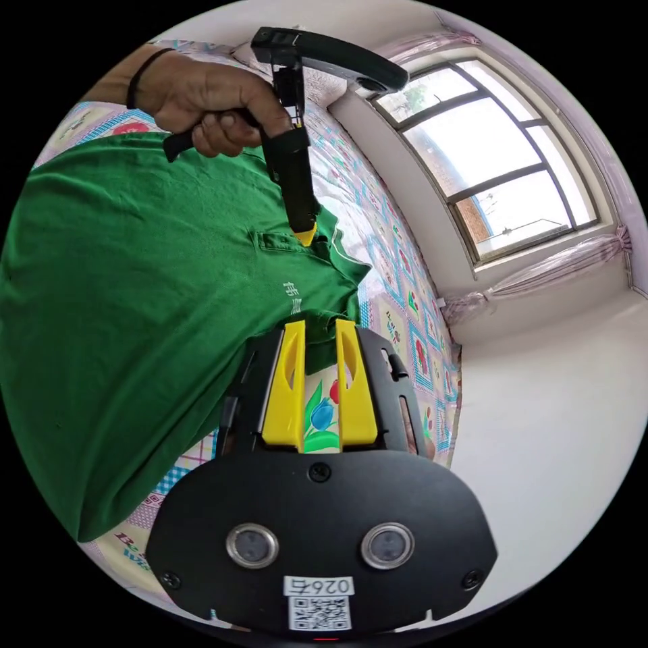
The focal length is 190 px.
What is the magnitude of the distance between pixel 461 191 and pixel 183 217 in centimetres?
245.8

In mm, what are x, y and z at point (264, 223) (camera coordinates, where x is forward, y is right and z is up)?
(345, -124, 214)

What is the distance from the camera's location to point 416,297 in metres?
1.07

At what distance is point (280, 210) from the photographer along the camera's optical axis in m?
0.39

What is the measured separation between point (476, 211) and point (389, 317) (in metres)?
2.06

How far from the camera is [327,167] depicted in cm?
70.8

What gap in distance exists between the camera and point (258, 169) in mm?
369

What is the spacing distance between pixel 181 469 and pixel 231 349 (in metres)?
0.18

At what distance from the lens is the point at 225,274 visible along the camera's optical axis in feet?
0.88

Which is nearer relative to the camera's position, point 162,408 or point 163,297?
point 162,408

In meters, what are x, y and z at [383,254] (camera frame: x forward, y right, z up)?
(0.834, 0.281, 0.343)

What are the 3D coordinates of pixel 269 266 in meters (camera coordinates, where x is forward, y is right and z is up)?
(0.336, -0.103, 0.113)

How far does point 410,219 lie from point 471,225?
73.9 centimetres

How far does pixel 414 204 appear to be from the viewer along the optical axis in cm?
161.7

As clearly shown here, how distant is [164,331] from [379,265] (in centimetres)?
75.3

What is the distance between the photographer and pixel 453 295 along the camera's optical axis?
1.74 metres

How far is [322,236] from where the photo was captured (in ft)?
1.46

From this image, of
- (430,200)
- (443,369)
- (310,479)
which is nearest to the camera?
(310,479)

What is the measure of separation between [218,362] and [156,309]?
108 millimetres

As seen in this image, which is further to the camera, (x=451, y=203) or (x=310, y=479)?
(x=451, y=203)

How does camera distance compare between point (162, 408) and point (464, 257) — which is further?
point (464, 257)

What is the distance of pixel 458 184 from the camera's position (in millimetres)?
1410

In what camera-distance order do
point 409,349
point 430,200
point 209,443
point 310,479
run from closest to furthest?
point 310,479 → point 209,443 → point 409,349 → point 430,200
